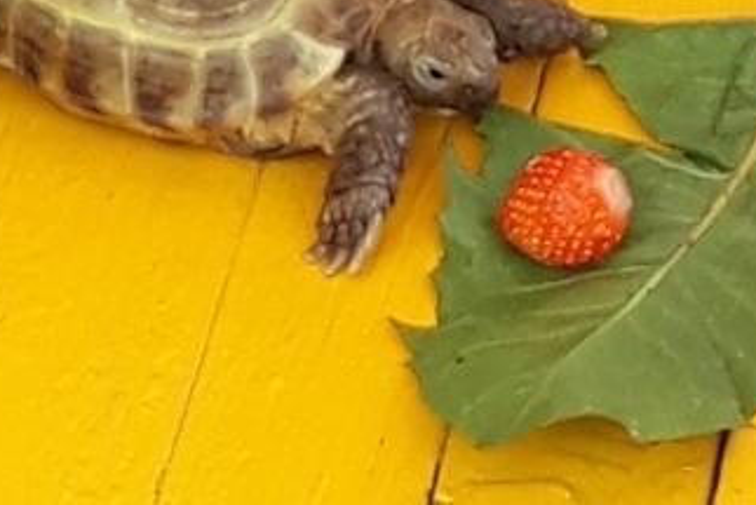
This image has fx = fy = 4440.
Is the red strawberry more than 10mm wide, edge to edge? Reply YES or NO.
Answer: YES
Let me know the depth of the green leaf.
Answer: approximately 866mm
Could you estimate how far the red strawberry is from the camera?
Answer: approximately 853mm
